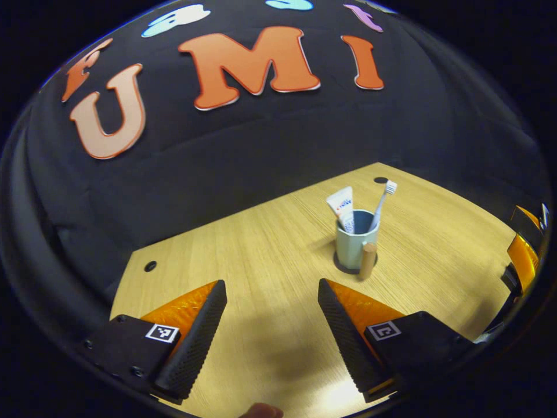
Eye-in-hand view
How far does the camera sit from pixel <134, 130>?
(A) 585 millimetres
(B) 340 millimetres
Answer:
(B)
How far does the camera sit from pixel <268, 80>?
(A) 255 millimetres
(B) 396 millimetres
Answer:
(B)
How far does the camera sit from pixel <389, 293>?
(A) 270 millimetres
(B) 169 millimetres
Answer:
(A)
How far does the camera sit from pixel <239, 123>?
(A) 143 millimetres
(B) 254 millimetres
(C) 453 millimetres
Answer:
(C)
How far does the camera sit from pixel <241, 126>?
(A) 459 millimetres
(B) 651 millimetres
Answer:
(A)
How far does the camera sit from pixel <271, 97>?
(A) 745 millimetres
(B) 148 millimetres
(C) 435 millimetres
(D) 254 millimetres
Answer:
(C)
